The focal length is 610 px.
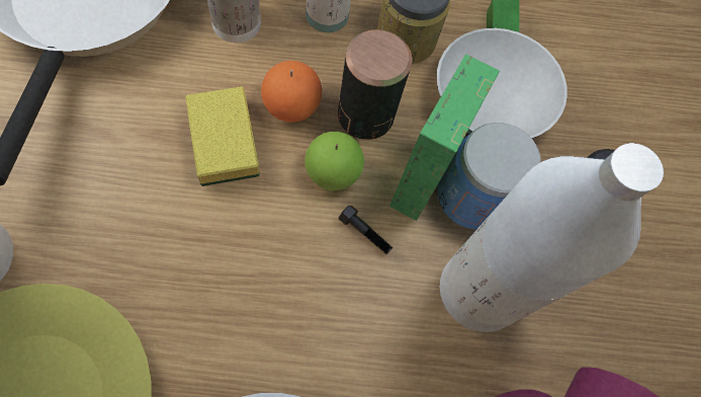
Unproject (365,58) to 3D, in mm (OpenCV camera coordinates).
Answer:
(15, -137, 593)

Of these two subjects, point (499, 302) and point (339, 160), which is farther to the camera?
point (339, 160)

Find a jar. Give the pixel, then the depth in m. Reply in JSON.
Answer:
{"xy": [486, 172], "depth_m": 0.577}

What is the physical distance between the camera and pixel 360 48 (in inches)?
23.48

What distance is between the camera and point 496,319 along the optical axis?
0.567 meters

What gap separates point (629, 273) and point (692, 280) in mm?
68

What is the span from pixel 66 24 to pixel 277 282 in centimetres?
40.7

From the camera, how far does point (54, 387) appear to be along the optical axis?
0.566 meters

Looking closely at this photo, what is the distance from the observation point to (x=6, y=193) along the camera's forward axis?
63.5 cm

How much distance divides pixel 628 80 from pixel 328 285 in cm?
45.2

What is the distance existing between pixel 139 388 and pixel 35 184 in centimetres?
25.2

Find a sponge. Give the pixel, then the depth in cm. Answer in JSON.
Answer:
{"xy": [222, 136], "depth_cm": 65.0}

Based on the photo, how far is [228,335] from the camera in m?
0.603

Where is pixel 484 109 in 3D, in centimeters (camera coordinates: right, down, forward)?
(15.7, -10.4, 72.1)

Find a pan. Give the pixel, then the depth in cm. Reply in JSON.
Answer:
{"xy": [67, 14], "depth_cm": 71.9}

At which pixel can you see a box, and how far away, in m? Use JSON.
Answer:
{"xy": [443, 135], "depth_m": 0.510}

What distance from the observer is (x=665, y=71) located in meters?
0.769

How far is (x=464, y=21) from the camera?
77.1cm

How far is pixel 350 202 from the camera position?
2.189 feet
